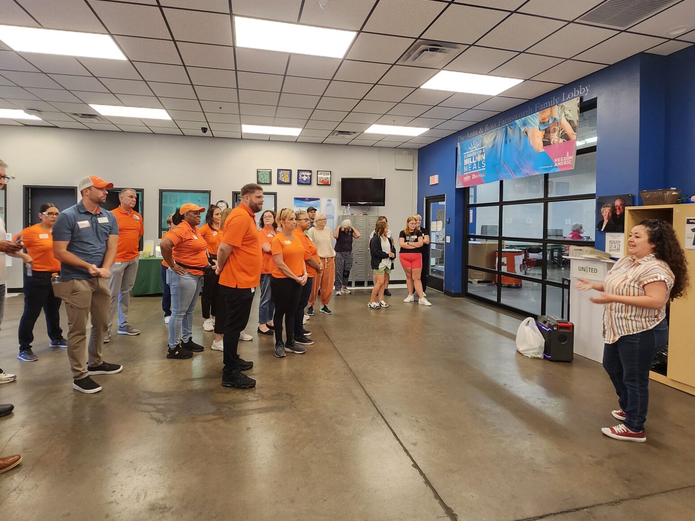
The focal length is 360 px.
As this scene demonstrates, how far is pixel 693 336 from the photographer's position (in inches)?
132

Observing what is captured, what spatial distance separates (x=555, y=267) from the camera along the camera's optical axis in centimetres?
1064

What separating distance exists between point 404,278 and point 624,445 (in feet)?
21.6

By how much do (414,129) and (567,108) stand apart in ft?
9.34

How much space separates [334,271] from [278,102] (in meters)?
2.81

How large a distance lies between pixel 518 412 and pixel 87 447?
3.01 m

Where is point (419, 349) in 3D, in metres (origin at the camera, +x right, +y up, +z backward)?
(0.80, -0.99, -4.23)

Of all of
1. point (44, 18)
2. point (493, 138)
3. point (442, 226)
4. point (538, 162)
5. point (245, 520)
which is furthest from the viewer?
point (442, 226)

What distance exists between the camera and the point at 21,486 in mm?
1843

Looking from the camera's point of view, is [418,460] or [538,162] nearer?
[418,460]

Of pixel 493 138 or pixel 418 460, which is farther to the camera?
pixel 493 138

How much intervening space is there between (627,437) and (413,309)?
3.75 meters

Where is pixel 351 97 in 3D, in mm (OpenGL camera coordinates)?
(35, 2480, -5219)

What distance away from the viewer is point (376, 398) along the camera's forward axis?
303cm

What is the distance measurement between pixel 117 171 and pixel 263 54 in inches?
207

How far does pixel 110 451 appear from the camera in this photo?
2.17 m

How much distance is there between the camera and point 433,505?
6.39 ft

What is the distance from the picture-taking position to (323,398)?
2.98 meters

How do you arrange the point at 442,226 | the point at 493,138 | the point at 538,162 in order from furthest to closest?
the point at 442,226
the point at 493,138
the point at 538,162

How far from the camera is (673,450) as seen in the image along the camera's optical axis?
8.42 feet

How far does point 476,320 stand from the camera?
18.6 ft

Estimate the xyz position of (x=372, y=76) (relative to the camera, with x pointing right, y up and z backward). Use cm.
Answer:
(31, 239, -446)

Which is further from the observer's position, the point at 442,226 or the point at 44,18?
the point at 442,226
